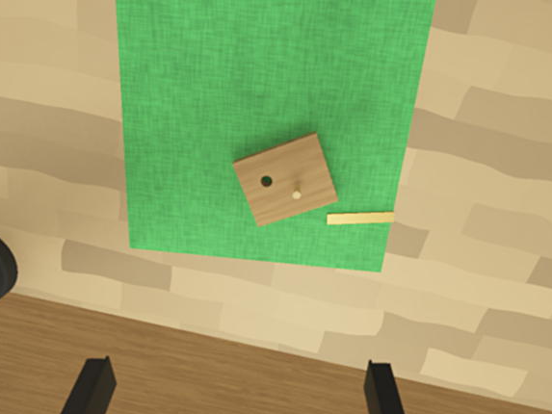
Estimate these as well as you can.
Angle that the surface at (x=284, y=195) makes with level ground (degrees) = 0 degrees
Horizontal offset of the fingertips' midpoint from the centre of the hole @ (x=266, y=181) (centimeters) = 2.1 cm
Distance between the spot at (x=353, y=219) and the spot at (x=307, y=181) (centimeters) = 6.2 cm
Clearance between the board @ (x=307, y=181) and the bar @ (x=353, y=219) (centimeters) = 1.4 cm
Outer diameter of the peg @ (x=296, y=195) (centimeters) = 0.7 cm
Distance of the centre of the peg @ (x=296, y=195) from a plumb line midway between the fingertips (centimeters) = 2.8 cm
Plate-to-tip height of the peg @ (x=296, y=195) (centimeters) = 2.6 cm
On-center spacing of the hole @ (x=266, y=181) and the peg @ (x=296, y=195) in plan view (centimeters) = 2.9 cm
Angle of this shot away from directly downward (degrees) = 19 degrees
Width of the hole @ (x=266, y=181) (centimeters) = 1.1 cm
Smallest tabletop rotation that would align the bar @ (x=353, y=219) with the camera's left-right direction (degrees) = 3 degrees
